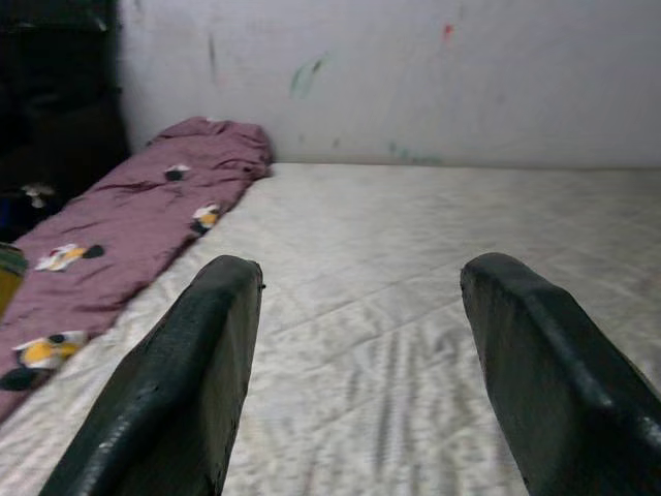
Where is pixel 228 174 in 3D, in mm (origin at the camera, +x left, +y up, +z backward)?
(301, 205, -1222)

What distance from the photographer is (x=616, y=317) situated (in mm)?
666

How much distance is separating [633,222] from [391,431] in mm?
769

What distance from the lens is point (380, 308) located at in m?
0.717

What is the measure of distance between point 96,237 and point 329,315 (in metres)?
0.623

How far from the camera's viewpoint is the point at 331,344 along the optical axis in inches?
25.55

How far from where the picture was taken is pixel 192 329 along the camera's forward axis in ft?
0.213

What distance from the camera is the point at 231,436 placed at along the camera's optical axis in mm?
79

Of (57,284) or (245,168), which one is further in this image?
(245,168)

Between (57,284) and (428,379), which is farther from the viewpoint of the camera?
(57,284)

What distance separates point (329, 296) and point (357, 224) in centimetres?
27.7

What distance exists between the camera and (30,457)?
1.686 feet

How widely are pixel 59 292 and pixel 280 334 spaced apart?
0.453 metres

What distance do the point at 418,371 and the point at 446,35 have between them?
37.96 inches

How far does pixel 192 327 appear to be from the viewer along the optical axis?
0.213 feet

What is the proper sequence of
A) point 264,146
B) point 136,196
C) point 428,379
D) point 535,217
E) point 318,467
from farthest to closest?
point 264,146 > point 136,196 > point 535,217 > point 428,379 > point 318,467

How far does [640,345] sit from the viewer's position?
0.611m

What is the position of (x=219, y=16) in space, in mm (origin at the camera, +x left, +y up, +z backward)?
(342, 691, -1269)

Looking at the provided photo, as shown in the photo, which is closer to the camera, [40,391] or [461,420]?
[461,420]

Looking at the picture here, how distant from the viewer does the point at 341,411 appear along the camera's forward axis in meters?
0.540

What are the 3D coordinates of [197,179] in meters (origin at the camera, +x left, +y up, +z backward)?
(0.383, 0.186, -1.195)

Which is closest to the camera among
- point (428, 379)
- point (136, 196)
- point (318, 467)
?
point (318, 467)

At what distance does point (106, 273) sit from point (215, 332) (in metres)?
0.886
